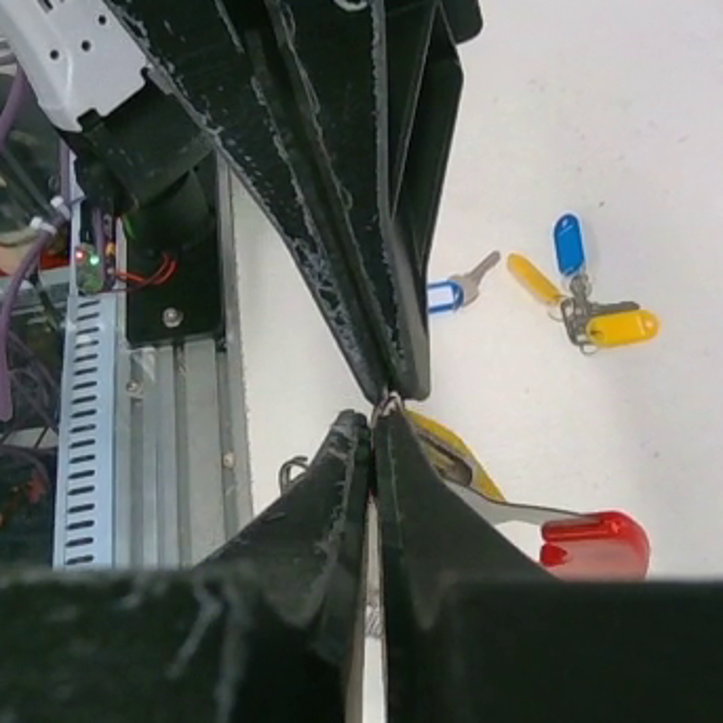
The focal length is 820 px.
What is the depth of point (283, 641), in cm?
4.1
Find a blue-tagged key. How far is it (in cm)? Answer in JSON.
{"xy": [570, 243], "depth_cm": 57.0}
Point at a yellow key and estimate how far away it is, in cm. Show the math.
Position in the image: (517, 264)
Edge pixels: (509, 255), (557, 303)
Size in the image = sqrt((557 - 509)**2 + (303 - 255)**2) = 68 px
True size ~ 4.8 cm
Depth = focal length * true size / size in the image = 820 * 4.8 / 68 = 57.9 cm
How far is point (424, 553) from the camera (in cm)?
8.4
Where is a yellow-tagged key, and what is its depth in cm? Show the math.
Position in the image: (620, 327)
Edge pixels: (589, 334), (658, 322)
Size in the image = sqrt((658 - 589)**2 + (334 - 322)**2) = 70 px
True size ~ 4.6 cm
Depth = focal length * true size / size in the image = 820 * 4.6 / 70 = 53.9 cm
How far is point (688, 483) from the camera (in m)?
0.494
